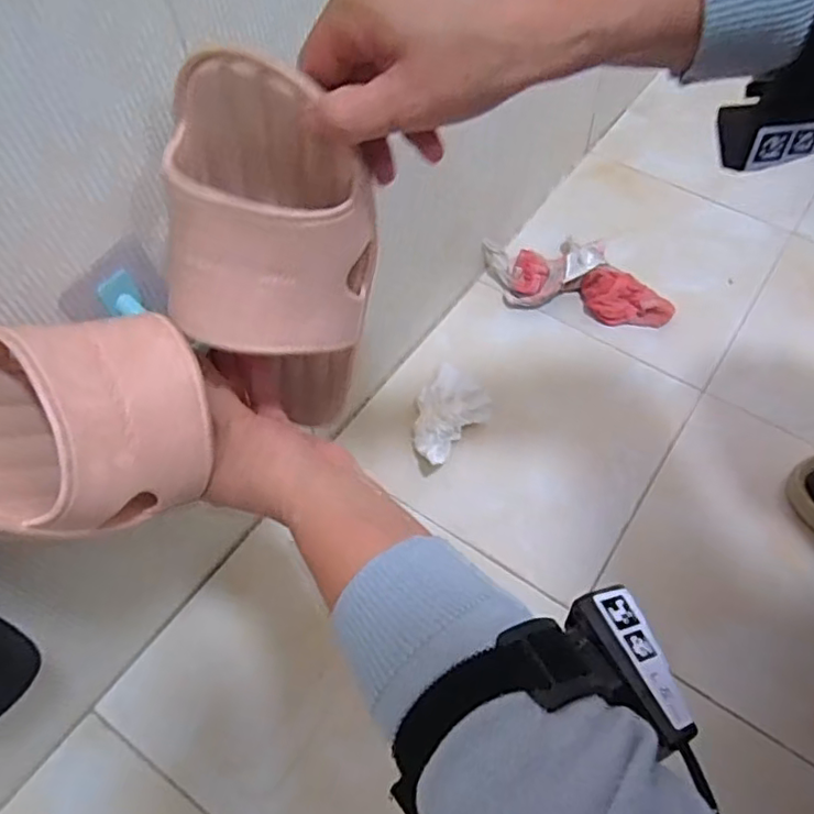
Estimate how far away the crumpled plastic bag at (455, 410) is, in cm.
69.6
